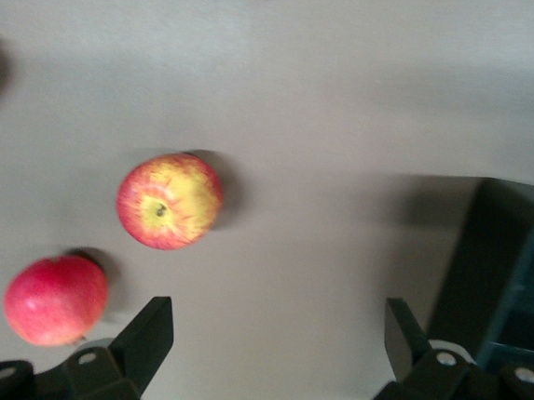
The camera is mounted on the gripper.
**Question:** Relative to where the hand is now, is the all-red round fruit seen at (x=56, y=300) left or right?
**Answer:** The all-red round fruit seen at (x=56, y=300)? left.

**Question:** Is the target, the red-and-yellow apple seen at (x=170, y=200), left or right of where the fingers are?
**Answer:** Left, judging by the image.

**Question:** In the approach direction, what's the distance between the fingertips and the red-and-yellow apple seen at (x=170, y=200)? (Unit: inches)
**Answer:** Roughly 3.8 inches ahead of the tips.

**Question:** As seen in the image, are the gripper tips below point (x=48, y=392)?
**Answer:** No.

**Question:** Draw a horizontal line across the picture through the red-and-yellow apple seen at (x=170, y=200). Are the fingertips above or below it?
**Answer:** The fingertips appear below the red-and-yellow apple seen at (x=170, y=200) in the picture.

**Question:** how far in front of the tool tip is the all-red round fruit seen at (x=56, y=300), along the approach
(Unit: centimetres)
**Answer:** 13.1 centimetres.

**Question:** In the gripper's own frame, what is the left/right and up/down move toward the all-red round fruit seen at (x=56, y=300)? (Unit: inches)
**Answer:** It's 7.7 inches left and 1.9 inches down.

